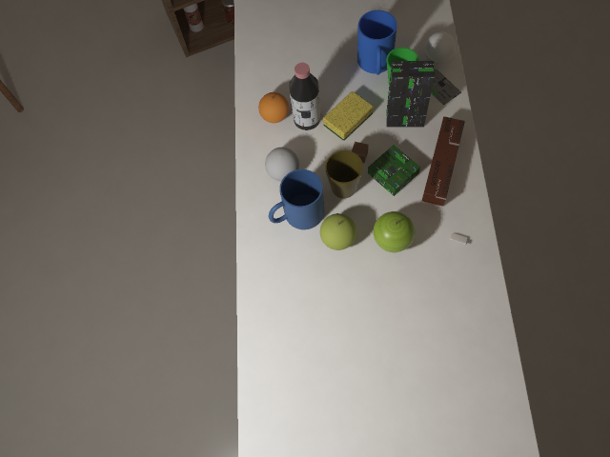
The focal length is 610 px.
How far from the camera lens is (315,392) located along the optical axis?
3.675ft

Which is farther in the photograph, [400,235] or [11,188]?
[11,188]

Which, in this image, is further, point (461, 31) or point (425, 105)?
point (461, 31)

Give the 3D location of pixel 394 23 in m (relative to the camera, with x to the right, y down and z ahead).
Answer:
(0.194, -0.446, 1.327)

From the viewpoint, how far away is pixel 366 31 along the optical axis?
1.382m

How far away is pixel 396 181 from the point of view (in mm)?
1252

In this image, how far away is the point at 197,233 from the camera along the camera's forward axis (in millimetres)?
2259

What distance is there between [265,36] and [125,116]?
120.9 cm

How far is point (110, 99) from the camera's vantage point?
253.1 centimetres

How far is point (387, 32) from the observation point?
1378mm

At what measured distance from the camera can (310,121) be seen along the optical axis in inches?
51.99

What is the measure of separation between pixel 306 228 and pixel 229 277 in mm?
986

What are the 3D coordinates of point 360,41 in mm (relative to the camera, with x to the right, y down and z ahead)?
(122, -409, 1332)

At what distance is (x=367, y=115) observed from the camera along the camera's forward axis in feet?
4.394

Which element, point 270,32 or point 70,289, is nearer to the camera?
point 270,32

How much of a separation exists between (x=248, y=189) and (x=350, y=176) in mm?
218

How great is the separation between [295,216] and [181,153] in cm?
132.0
